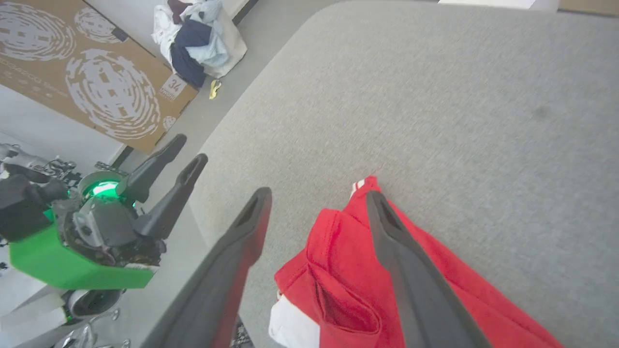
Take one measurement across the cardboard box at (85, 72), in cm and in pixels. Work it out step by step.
True span ≈ 62.2 cm
Endpoints: (65, 115), (110, 22)
Apparent span = √((110 − 65)² + (115 − 22)²) = 103 px
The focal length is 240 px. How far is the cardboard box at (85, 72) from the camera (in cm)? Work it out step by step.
Depth = focal length × true span / apparent span = 240 × 62.2 / 103 = 144.9 cm
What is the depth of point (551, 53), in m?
0.22
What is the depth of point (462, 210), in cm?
19.8
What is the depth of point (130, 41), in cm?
142.2
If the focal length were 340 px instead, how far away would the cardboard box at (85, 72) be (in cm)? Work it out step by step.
Depth = focal length × true span / apparent span = 340 × 62.2 / 103 = 205.3 cm
